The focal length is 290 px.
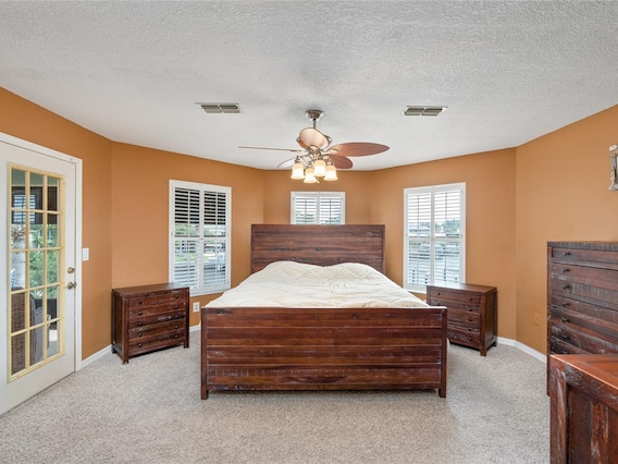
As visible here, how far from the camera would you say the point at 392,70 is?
201 centimetres

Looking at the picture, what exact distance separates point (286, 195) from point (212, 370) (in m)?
3.27

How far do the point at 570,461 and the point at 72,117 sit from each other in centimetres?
442

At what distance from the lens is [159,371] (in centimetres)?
315

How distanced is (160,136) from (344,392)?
3451mm

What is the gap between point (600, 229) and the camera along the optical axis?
2.67 metres

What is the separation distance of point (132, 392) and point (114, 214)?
2159 millimetres

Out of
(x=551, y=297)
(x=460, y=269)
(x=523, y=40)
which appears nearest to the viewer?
(x=523, y=40)

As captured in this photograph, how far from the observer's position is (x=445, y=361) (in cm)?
254

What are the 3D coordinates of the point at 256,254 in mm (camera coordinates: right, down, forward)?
(-837, 358, 4751)

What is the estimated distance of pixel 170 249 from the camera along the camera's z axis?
4.26m

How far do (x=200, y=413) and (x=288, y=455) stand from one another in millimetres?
890

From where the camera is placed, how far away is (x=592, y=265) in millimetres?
2200

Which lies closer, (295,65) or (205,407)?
(295,65)

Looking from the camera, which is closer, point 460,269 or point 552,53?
point 552,53

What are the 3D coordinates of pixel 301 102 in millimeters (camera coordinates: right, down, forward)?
(-57, -1116, 2553)

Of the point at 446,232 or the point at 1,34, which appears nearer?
the point at 1,34

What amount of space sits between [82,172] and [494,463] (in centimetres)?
446

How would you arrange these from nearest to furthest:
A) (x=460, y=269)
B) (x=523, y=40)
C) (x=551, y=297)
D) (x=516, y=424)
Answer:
1. (x=523, y=40)
2. (x=516, y=424)
3. (x=551, y=297)
4. (x=460, y=269)

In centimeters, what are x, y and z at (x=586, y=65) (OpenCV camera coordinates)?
(186, -111, 189)

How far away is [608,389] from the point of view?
3.42ft

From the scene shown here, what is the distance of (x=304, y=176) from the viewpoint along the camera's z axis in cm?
272

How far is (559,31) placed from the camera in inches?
62.2
